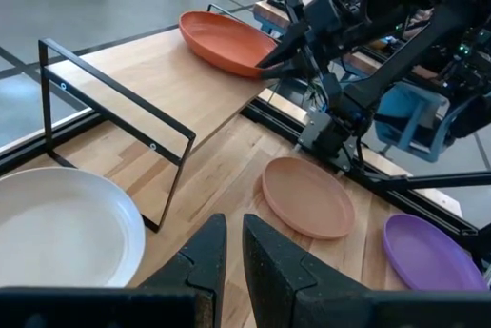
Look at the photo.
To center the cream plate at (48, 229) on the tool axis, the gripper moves 20.7 cm left and 13.5 cm down.
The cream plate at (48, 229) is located 33.8 cm from the end effector's fingertips.
